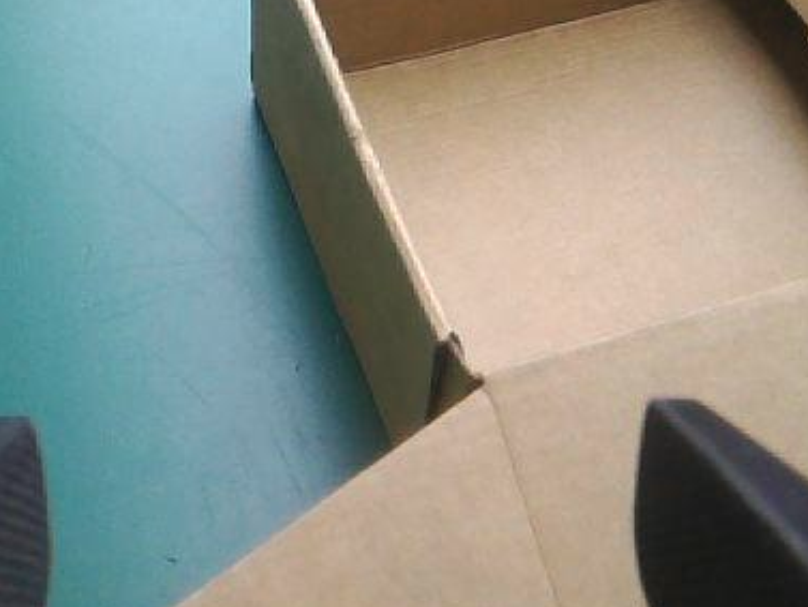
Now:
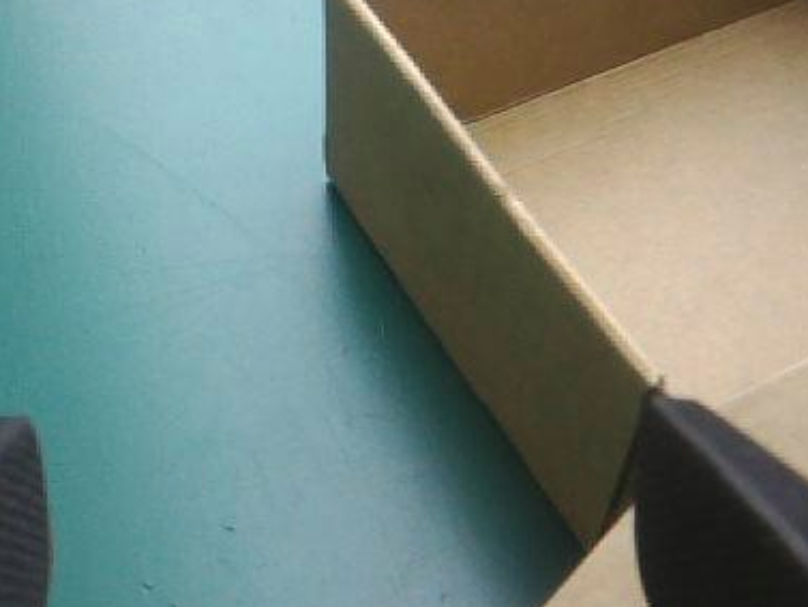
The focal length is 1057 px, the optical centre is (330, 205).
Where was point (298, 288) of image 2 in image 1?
[256, 293]
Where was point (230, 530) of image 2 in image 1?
[173, 560]
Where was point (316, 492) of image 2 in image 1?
[265, 520]
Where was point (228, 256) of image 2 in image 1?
[182, 253]
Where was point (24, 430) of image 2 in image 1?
on the gripper
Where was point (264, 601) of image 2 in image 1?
out of view
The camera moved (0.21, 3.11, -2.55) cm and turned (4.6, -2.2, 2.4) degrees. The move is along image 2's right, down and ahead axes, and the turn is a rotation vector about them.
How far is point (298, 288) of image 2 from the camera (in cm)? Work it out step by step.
In image 1: (256, 293)
Lens distortion: small
Corrected for the turn = (256, 293) rotated by (-4.6, 2.2, -2.4) degrees = (302, 381)
Shift in y = 381 - 288 = 93 px
Pixels from centre = 381 - 205 = 176 px
Depth = (focal length * move down - pixels from centre * move ahead) / shift = (1057 * 3.11 - 176 * (-2.55)) / 93 = (3287.27 - (-448.8)) / 93 = 3736.07 / 93 = 40.2 cm
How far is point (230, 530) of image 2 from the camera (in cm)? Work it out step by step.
In image 1: (173, 560)
Lens distortion: small
Corrected for the turn = (173, 560) rotated by (-4.6, 2.2, -2.4) degrees = (227, 661)
Shift in y = 661 - 530 = 131 px
Pixels from centre = 661 - 205 = 456 px
Depth = (focal length * move down - pixels from centre * move ahead) / shift = (1057 * 3.11 - 456 * (-2.55)) / 131 = (3287.27 - (-1162.8)) / 131 = 4450.07 / 131 = 34.0 cm
